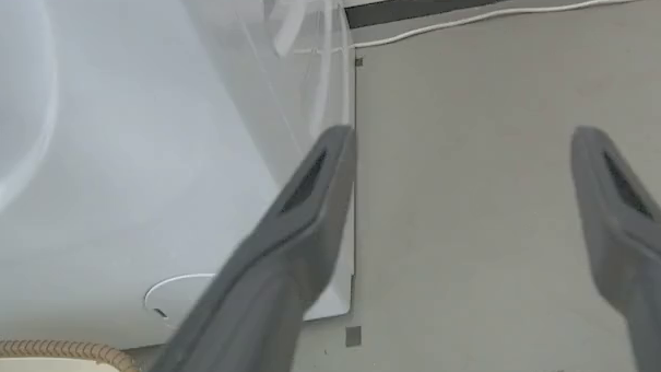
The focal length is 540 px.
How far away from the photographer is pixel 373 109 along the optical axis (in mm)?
799

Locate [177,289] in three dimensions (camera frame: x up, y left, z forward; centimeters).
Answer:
(-9.1, 13.3, 52.9)

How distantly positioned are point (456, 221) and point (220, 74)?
0.386 m

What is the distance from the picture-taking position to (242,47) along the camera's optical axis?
38.0 centimetres

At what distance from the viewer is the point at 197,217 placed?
1.478 feet

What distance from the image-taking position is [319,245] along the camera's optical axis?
9.4 cm

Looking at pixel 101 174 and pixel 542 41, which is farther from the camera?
pixel 542 41

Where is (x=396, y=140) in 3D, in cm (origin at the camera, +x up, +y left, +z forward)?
(6.6, -9.2, 74.9)

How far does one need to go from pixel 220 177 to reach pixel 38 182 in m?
0.122

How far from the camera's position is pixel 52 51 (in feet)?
1.123

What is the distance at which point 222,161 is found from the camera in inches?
15.83

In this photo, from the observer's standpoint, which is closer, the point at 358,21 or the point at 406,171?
the point at 406,171

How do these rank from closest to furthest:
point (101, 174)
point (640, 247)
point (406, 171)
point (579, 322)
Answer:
point (640, 247) → point (101, 174) → point (579, 322) → point (406, 171)

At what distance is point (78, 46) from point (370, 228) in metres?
0.411

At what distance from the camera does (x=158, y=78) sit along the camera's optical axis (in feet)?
1.150

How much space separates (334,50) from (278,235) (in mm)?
684

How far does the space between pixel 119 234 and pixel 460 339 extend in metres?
0.333

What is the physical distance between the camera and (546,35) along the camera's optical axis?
2.607ft

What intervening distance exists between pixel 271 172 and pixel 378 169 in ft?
1.094

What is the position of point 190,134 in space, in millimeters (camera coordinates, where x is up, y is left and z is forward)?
(36, 90, 383)

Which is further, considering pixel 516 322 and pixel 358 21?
pixel 358 21

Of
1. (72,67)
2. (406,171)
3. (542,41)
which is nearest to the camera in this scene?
(72,67)

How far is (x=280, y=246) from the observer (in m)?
0.090
